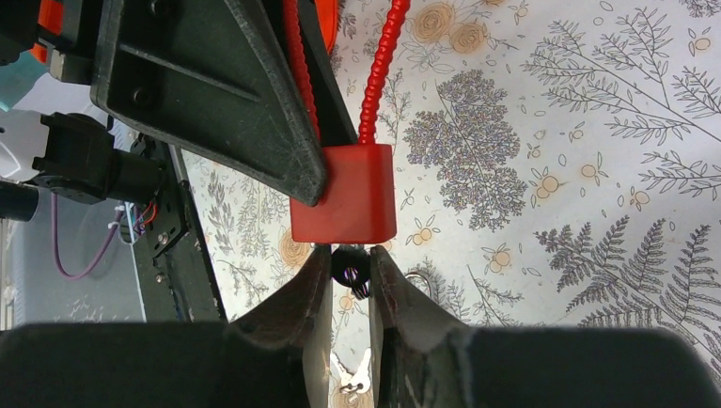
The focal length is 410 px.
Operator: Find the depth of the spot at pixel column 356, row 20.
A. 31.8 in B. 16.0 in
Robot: B. 16.0 in
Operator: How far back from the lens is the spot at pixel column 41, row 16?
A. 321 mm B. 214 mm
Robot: B. 214 mm
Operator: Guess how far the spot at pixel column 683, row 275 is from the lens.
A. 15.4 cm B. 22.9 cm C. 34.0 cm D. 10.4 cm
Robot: B. 22.9 cm
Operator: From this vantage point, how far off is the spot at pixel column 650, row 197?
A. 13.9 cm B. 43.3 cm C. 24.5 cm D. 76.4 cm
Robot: C. 24.5 cm
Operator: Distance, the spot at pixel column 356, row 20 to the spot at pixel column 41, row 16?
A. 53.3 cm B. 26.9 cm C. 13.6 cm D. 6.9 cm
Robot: B. 26.9 cm
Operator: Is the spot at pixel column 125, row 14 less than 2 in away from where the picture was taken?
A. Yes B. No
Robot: B. No
